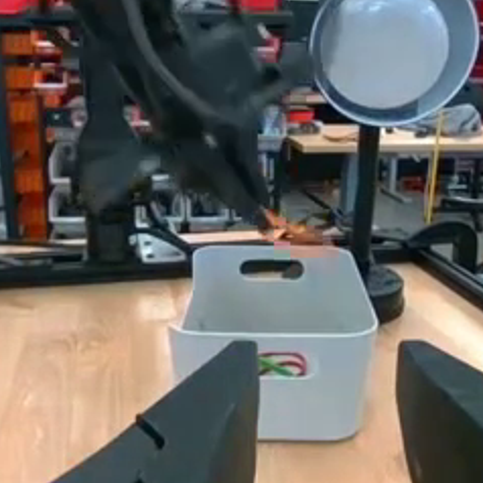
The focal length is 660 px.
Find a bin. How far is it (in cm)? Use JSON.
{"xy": [305, 313], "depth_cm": 59.9}
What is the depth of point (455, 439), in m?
0.081
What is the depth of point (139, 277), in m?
0.743
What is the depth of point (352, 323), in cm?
52.7
